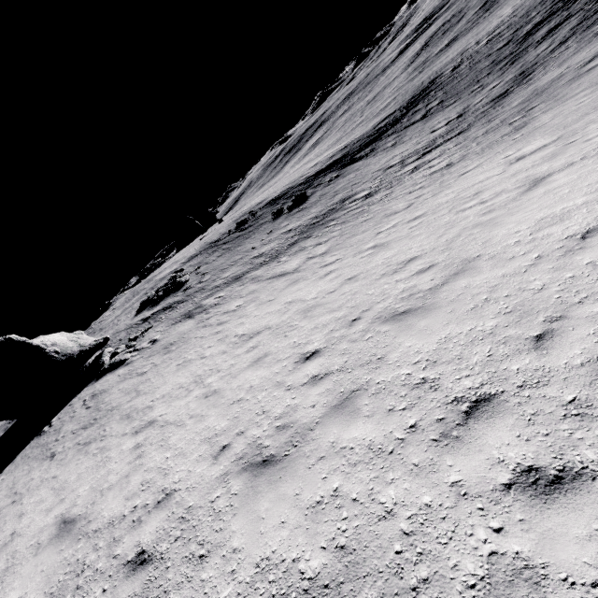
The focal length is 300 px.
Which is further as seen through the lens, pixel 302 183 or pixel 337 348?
pixel 302 183

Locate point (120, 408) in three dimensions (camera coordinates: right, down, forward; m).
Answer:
(-7.07, 4.34, 11.81)

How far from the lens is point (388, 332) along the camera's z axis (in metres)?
6.49

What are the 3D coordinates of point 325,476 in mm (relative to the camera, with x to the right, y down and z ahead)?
(380, 2524, 4262)

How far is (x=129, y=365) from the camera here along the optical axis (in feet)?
52.4

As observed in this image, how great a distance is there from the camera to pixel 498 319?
492 centimetres

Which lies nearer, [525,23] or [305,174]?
[525,23]

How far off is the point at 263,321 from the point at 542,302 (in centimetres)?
886

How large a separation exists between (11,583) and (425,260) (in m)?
12.2

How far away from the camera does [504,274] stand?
587 centimetres

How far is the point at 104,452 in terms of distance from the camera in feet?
30.5

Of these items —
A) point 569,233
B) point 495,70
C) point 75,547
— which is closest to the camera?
point 569,233

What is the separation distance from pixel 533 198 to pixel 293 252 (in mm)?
12966

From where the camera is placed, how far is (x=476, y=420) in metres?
3.66

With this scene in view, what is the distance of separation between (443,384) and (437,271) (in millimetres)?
3939

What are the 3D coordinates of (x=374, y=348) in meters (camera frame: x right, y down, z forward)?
(1.58, 1.03, 6.28)

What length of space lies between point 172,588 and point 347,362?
446 centimetres

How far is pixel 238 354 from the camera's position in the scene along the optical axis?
10.3m

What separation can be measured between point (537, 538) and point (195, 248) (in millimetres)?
42606

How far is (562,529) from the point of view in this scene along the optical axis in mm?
2469

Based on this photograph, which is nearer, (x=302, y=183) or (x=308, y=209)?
(x=308, y=209)

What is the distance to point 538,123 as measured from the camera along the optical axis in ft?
42.8

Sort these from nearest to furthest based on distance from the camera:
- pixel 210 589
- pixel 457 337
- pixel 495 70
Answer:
pixel 210 589 < pixel 457 337 < pixel 495 70
